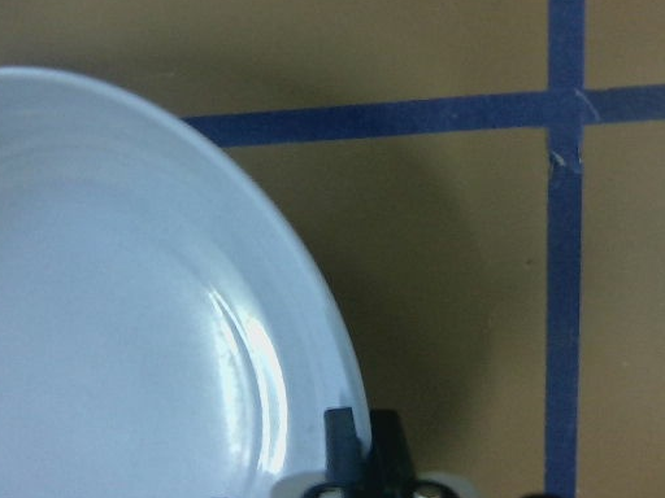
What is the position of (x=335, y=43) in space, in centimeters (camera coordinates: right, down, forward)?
(0.1, -6.0, 17.5)

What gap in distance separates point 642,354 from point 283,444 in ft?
0.367

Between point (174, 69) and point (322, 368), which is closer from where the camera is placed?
point (322, 368)

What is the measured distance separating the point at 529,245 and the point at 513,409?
0.175 ft

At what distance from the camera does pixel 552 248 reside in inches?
7.19

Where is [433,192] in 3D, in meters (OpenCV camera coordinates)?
(0.030, -0.017, 0.182)

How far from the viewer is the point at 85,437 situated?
0.185 m

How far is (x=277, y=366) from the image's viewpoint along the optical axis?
0.558 ft

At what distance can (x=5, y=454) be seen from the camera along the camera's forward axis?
19.0 cm

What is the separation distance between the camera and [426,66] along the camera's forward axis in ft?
0.572

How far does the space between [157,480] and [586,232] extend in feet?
0.490

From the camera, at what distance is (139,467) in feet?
0.606

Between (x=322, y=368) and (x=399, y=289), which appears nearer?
(x=322, y=368)

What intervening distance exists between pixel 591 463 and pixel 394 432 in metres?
0.089

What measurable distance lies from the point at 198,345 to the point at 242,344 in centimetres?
1.3

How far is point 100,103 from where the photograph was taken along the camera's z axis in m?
0.155

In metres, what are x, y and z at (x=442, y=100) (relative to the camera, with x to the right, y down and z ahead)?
(0.032, -0.044, 0.176)

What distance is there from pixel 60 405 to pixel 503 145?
0.155 meters

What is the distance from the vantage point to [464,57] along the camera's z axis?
0.568ft

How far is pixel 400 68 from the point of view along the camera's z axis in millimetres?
175
